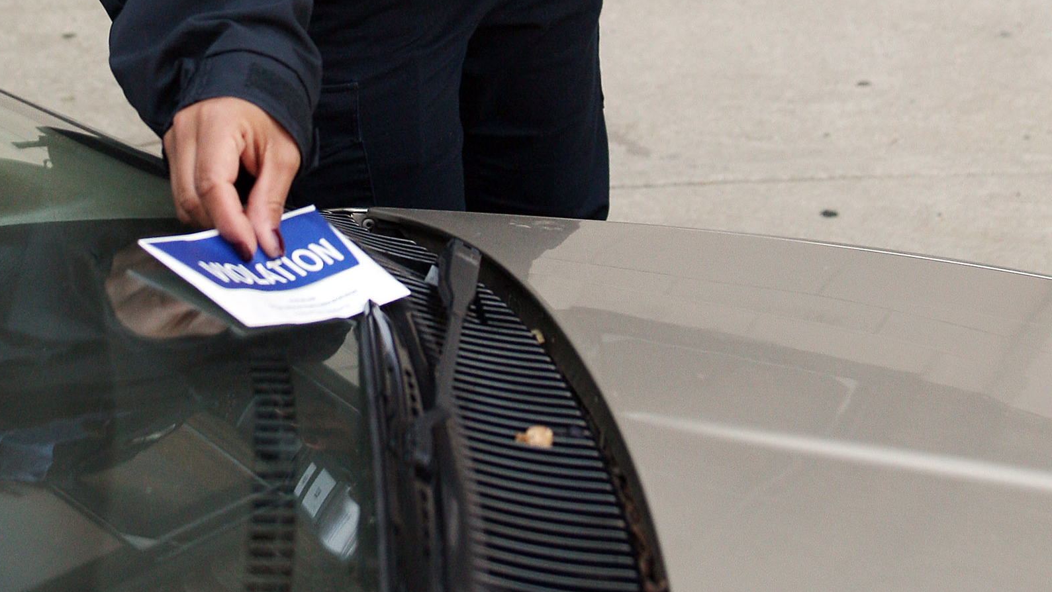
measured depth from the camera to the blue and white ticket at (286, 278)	952 millimetres
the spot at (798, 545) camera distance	750 millimetres
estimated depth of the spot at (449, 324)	888 millimetres
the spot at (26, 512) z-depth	763 millimetres
